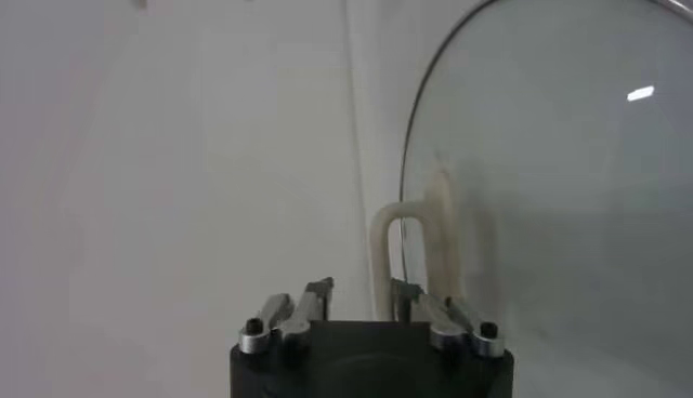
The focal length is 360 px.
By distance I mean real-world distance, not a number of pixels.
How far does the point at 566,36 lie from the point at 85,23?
22.72 inches

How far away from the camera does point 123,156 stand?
480mm

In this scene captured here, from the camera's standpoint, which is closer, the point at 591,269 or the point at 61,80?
the point at 591,269

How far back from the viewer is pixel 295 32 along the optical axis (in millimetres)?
515

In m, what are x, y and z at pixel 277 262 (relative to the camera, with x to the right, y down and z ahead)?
(-0.101, 0.088, 0.510)

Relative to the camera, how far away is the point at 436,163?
0.902 feet

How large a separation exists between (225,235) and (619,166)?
46.2 cm

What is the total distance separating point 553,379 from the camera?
175 millimetres

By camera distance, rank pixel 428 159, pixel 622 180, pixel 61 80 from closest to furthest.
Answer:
pixel 622 180 < pixel 428 159 < pixel 61 80

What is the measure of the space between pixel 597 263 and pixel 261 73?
0.47 meters

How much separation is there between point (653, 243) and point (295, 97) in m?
0.46

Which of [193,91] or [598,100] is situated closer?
[598,100]

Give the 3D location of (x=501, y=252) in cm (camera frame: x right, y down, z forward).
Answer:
(8.9, 3.0, 20.6)

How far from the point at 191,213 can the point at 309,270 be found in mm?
183

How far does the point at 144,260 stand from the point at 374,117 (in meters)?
0.36

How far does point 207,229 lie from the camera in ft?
1.62

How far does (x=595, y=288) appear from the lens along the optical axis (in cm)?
14.7

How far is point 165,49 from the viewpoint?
1.601 feet

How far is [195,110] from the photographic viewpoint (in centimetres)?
49.4

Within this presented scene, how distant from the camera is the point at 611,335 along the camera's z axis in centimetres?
14.2

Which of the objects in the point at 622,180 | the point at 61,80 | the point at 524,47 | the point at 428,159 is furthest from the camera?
the point at 61,80

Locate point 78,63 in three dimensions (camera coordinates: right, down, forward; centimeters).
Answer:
(-36.2, -18.4, 47.2)

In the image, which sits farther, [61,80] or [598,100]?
[61,80]
